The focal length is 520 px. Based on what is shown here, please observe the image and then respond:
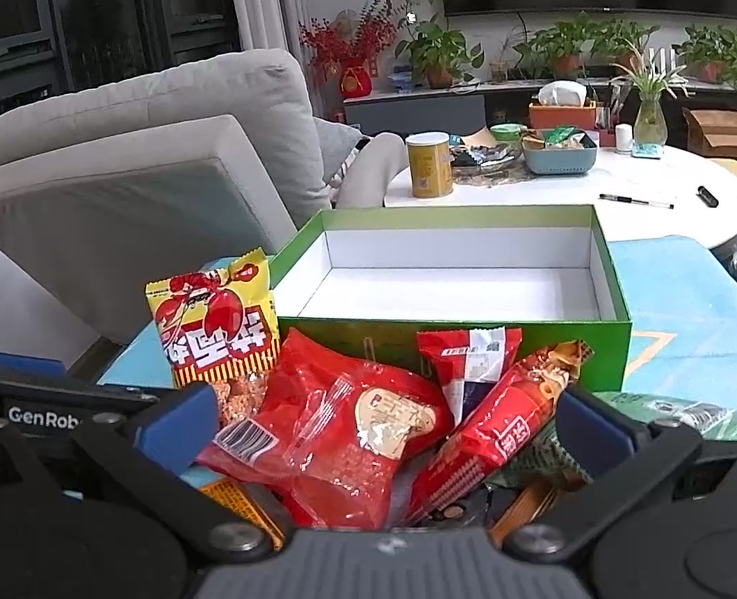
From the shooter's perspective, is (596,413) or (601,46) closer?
(596,413)

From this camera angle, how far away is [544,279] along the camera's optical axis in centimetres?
46.8

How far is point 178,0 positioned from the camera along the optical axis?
5.830 ft

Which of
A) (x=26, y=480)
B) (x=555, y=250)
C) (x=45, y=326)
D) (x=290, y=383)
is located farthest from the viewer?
(x=45, y=326)

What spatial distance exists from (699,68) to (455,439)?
2551 millimetres

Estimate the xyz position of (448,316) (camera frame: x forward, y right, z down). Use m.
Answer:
(0.444, 0.069, 0.015)

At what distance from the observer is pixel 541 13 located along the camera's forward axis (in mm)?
2088

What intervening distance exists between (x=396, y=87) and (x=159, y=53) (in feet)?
3.821

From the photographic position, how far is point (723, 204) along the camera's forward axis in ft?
2.538

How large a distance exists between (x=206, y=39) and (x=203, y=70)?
168.1cm

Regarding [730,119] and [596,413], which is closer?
[596,413]

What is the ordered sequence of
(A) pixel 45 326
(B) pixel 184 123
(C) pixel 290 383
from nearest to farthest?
(C) pixel 290 383, (B) pixel 184 123, (A) pixel 45 326

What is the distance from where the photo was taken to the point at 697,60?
6.198ft

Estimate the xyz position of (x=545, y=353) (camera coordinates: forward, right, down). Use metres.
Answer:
(0.262, 0.093, 0.029)

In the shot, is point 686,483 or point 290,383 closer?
point 686,483

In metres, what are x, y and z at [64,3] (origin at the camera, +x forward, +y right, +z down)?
(1.207, -0.963, -0.896)

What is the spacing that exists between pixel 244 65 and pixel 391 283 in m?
0.344

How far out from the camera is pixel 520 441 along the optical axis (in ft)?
0.728

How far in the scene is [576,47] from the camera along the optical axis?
2004 millimetres

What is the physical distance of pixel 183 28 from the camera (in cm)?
178.0

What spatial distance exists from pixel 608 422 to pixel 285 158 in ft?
2.033

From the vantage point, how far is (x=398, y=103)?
230.2cm

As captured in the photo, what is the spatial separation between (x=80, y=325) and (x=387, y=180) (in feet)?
3.090
